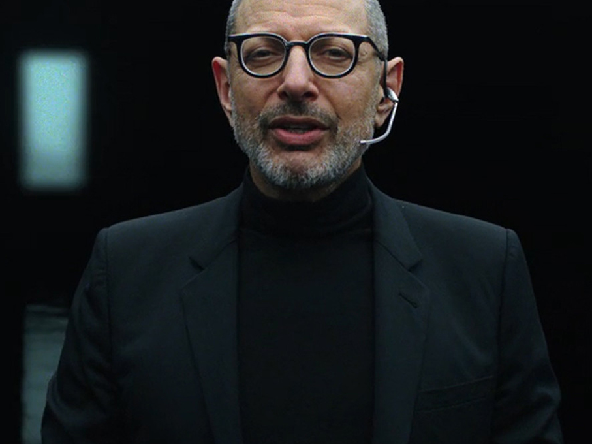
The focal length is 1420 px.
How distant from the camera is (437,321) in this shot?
3.03 metres

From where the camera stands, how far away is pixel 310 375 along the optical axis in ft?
9.89

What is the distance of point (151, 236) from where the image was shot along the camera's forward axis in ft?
10.5

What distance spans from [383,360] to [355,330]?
0.13 m

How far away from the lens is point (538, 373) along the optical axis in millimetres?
3070

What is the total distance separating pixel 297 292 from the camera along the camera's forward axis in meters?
3.08

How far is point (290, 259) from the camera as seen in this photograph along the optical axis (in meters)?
3.11

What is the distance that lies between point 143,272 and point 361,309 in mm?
483

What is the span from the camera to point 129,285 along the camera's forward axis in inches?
122

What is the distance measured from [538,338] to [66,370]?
1.03m

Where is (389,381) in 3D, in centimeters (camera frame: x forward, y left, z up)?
(293, -19, -33)

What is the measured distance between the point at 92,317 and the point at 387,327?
2.09 ft

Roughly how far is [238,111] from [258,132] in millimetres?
81

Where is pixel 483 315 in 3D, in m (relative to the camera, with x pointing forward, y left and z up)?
(3.07, -0.40, -0.20)

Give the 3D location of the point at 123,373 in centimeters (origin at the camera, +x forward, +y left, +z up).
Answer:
(300, 36, -32)

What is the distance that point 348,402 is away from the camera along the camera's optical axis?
299 cm

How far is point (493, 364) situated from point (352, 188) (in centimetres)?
49

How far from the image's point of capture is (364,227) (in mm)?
3168
